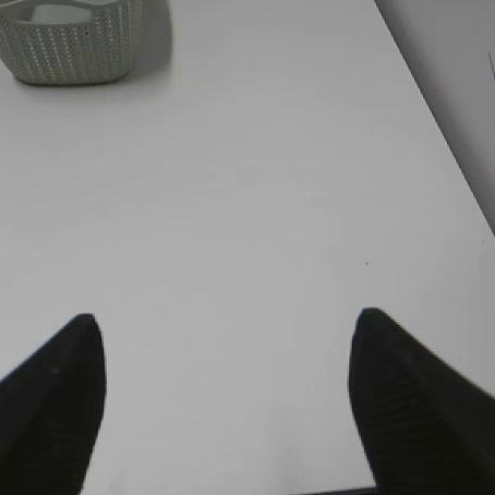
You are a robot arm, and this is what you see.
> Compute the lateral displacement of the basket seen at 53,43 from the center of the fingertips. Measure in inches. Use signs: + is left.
5.9
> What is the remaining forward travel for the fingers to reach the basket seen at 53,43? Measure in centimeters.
41.5
